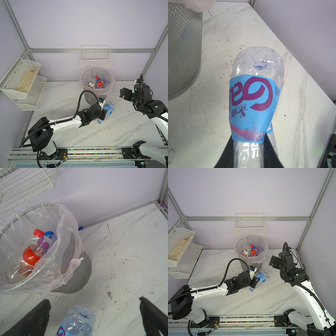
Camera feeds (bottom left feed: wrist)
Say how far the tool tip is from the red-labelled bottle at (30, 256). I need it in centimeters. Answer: 21.3 centimeters
